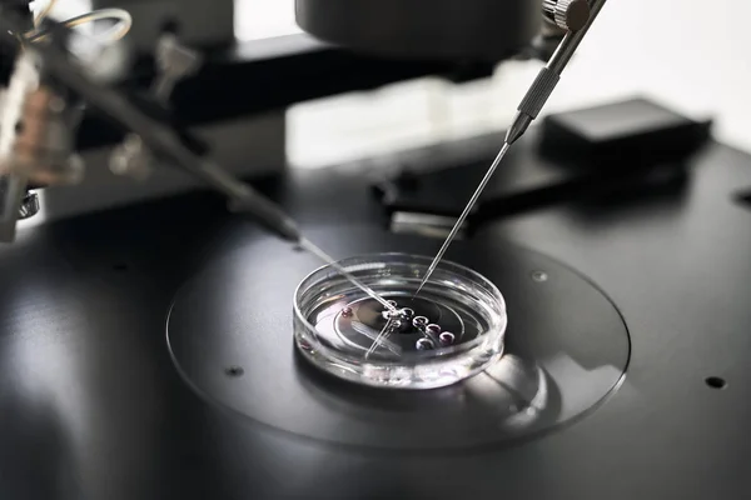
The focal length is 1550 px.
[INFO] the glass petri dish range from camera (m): 0.377
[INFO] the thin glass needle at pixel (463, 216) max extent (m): 0.043
